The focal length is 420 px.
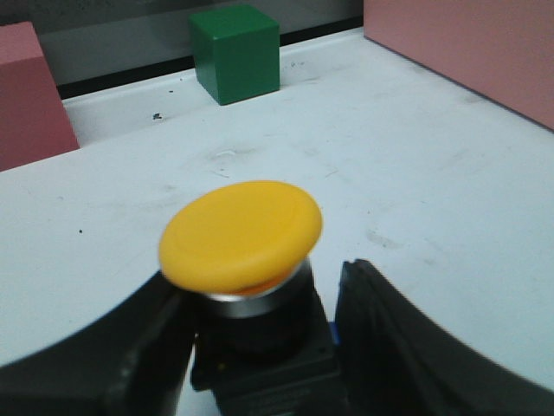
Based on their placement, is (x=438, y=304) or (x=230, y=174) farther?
(x=230, y=174)

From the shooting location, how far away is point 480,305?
17.5 centimetres

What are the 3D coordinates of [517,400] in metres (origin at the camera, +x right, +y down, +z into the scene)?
(0.034, 0.030, 0.060)

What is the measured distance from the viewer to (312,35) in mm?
395

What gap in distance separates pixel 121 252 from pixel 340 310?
0.122m

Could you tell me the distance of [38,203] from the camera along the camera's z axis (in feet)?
0.740

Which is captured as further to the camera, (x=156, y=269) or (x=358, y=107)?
(x=358, y=107)

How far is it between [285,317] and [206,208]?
0.031m

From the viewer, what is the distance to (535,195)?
0.226 meters

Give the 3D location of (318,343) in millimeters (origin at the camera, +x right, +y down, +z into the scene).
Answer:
(10, 38, 106)

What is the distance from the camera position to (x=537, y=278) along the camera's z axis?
185mm

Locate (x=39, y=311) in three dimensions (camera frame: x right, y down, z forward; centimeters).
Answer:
(-9.7, 5.0, 17.4)

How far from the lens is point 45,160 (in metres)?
0.255

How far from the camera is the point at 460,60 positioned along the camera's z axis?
30.2 centimetres

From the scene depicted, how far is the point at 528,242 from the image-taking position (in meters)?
0.201

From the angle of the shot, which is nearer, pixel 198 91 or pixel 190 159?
pixel 190 159

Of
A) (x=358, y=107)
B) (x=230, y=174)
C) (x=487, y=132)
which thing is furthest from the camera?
(x=358, y=107)

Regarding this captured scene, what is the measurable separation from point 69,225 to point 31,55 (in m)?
0.093

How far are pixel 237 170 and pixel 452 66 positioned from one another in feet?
0.592

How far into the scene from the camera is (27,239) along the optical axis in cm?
20.5

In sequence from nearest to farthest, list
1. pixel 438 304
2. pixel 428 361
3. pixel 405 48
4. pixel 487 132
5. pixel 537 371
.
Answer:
pixel 428 361
pixel 537 371
pixel 438 304
pixel 487 132
pixel 405 48

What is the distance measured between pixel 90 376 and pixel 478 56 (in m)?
0.301

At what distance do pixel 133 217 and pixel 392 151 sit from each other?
0.503 feet
